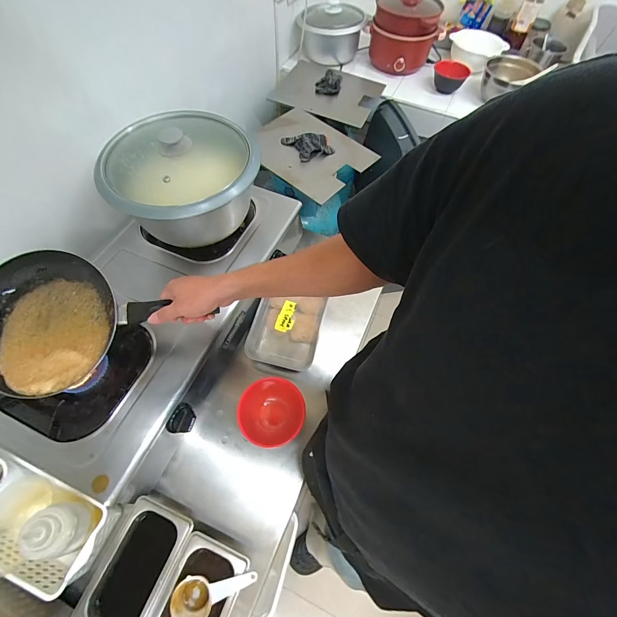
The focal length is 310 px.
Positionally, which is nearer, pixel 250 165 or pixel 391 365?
pixel 391 365

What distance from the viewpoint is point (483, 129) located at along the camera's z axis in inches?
8.28

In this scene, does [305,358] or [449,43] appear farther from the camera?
[449,43]

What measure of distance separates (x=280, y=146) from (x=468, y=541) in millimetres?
931

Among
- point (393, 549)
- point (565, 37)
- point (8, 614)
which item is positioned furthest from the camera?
point (565, 37)

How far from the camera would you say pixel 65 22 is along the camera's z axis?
3.543ft

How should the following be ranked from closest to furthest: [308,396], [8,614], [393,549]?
[393,549] < [8,614] < [308,396]

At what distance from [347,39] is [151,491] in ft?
5.077

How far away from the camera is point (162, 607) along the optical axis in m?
0.455

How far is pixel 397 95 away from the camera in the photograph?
3.677 ft

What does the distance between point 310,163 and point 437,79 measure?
0.637m

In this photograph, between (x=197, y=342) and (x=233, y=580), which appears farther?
(x=197, y=342)

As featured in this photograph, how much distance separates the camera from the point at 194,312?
46.6cm

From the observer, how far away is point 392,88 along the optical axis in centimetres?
113.4

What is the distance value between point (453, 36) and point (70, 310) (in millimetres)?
1512

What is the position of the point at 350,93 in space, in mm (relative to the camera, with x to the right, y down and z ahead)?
(142, -724, 1053)

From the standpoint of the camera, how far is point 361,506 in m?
0.313

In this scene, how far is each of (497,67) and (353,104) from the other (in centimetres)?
51.9

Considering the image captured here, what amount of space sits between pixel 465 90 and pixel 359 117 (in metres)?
0.453

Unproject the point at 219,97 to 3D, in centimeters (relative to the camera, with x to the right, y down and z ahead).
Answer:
(-42.3, -100.6, 149.2)

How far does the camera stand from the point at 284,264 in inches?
17.94

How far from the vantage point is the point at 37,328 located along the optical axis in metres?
0.515

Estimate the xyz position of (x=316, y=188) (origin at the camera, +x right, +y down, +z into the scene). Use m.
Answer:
(0.020, -0.311, 0.813)
